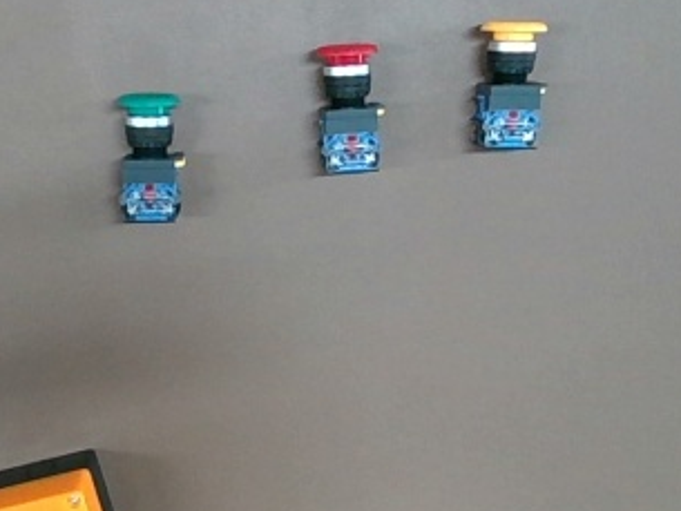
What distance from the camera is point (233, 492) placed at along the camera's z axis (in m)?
0.598

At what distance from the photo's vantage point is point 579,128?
22.65 inches

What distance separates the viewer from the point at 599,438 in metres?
0.625

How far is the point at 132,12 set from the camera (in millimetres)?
522

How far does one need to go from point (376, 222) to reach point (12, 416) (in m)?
0.277

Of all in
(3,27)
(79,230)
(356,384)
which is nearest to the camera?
(3,27)

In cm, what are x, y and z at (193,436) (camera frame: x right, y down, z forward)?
(-10.1, 12.4, 58.5)

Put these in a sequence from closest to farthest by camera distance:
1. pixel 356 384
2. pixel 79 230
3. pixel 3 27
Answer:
pixel 3 27
pixel 79 230
pixel 356 384

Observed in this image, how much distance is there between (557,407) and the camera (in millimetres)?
616

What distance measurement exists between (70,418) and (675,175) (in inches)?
17.08

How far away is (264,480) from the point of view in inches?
23.58

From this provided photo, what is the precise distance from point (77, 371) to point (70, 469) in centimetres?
6.5

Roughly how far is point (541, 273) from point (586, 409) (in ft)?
0.345

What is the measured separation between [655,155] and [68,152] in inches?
14.97

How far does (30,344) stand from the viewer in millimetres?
557

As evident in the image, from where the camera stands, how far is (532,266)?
591 millimetres

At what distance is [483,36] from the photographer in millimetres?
554

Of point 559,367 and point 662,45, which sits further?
point 559,367

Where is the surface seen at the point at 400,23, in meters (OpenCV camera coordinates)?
(0.037, -0.145, 0.546)

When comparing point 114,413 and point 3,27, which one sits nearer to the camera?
point 3,27

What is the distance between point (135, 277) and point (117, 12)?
16.9cm

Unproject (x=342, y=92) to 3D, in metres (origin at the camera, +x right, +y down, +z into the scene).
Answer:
(0.000, -0.098, 0.524)
